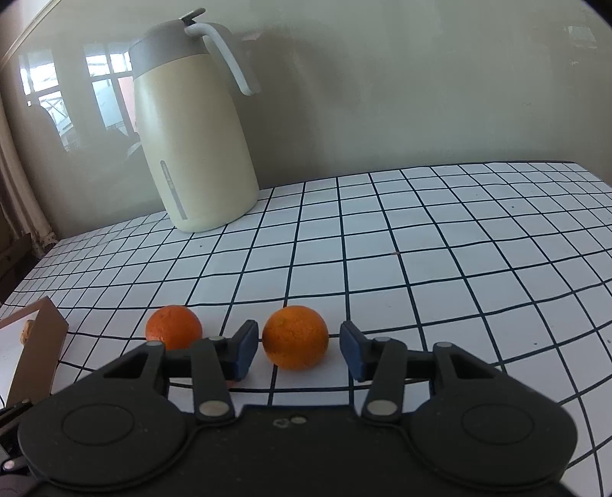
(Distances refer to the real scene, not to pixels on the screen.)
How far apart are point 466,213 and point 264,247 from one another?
0.216 m

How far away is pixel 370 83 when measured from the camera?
1.120 feet

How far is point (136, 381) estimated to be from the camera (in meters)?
0.060

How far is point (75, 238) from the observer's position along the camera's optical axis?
48.9 centimetres

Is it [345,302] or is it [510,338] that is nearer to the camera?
[510,338]

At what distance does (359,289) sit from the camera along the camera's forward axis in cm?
21.3

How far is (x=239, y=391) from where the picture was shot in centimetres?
16.1

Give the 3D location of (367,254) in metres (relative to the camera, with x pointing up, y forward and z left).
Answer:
(0.004, 0.243, -0.059)

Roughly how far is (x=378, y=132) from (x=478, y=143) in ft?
0.559

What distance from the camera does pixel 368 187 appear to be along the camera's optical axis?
1.151 feet

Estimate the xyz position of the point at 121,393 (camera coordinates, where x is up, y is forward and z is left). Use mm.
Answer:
(-33, 54, 43)

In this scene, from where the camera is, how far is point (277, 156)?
41.9 cm

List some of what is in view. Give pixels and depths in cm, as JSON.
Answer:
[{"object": "bigger orange", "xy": [174, 327], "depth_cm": 17.3}]

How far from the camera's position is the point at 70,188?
47.4cm

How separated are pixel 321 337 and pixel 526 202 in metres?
0.294

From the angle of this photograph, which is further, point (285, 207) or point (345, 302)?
point (285, 207)

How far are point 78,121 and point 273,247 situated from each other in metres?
0.496

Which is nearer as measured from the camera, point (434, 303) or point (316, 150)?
point (434, 303)
